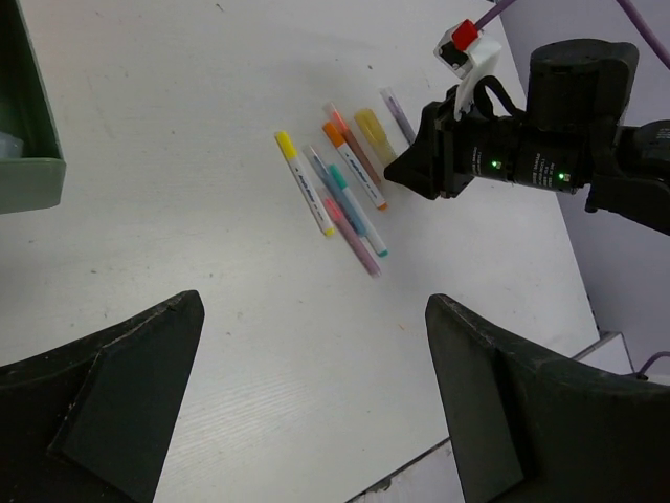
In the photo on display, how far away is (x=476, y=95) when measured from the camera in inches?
15.14

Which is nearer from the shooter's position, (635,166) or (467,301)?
(635,166)

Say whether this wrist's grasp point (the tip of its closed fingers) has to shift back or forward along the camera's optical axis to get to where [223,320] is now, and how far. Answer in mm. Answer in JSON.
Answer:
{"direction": "forward", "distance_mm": 224}

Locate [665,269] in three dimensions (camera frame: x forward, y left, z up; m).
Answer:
(0.693, -0.577, -0.024)

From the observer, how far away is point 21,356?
28.9cm

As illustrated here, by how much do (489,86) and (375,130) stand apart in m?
0.17

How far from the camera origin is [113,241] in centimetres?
33.7

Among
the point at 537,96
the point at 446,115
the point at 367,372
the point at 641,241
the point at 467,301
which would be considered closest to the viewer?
the point at 537,96

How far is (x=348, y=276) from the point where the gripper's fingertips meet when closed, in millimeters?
310

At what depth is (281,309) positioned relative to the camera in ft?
1.33

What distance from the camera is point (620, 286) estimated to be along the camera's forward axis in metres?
0.75

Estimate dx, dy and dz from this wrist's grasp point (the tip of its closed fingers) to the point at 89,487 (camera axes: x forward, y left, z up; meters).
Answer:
(-0.066, 0.044, -0.031)

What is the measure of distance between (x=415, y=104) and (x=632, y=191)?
1.121ft

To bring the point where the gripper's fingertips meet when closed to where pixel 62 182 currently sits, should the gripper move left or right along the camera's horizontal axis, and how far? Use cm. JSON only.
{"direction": "left", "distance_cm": 9.7}

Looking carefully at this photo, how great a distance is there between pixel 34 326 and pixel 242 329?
0.16 metres

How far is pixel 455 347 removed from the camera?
115mm

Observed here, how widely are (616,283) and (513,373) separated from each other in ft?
2.75

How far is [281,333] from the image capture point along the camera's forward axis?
15.77 inches

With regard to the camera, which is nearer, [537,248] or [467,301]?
[467,301]

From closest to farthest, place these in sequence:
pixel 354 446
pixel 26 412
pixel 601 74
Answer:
pixel 26 412
pixel 601 74
pixel 354 446

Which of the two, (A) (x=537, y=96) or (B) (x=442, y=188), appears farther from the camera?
(B) (x=442, y=188)

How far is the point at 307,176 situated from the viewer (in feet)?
1.46

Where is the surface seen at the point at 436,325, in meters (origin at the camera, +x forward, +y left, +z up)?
(0.137, -0.036, -0.023)

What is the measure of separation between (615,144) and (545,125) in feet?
0.17

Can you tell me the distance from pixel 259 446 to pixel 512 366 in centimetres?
33.6

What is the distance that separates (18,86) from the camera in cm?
18.2

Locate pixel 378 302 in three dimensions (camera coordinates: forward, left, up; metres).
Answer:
(0.474, -0.059, -0.054)
